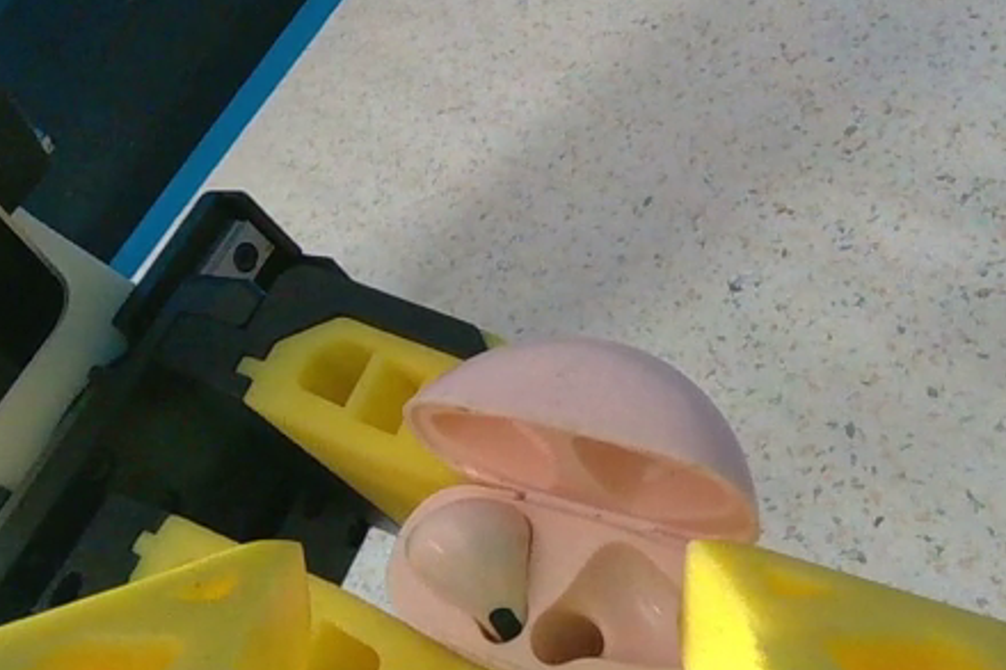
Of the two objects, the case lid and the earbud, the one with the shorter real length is the earbud.
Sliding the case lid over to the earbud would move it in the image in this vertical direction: down.
